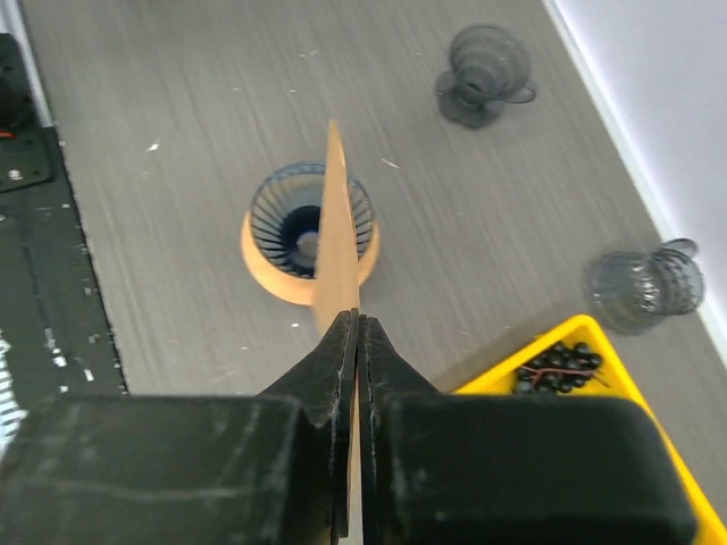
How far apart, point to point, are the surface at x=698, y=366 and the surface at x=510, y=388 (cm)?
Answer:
26.7 centimeters
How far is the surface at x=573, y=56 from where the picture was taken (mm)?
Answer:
659 millimeters
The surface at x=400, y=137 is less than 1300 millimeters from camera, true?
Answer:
yes
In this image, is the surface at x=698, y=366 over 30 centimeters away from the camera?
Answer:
yes
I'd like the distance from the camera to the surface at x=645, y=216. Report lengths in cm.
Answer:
61.5 centimeters
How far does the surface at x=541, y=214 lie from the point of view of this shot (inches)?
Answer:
23.4 inches
